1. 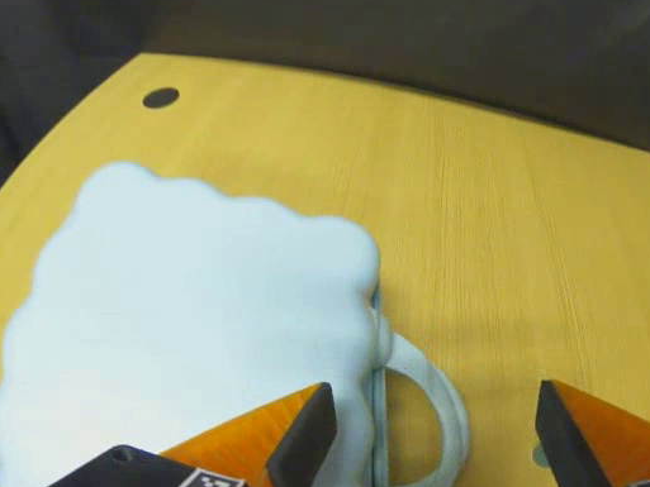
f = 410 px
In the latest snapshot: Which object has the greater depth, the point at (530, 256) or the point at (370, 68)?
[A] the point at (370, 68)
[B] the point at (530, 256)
A
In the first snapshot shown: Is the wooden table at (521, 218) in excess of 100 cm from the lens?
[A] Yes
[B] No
B
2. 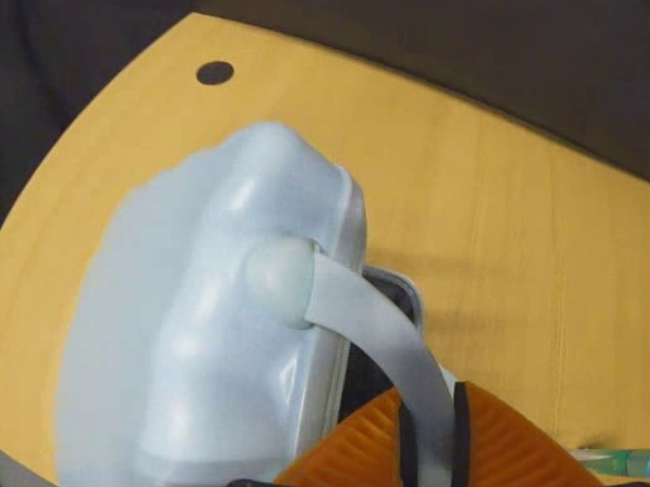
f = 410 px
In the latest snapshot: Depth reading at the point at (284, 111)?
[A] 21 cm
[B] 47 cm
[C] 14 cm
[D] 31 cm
B
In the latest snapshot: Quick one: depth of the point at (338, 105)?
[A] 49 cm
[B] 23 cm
A
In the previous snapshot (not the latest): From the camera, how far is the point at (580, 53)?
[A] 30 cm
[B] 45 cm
B
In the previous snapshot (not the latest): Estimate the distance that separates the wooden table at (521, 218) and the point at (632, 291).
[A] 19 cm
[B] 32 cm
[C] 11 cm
A
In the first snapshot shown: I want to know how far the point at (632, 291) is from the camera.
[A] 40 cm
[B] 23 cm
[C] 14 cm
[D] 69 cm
A
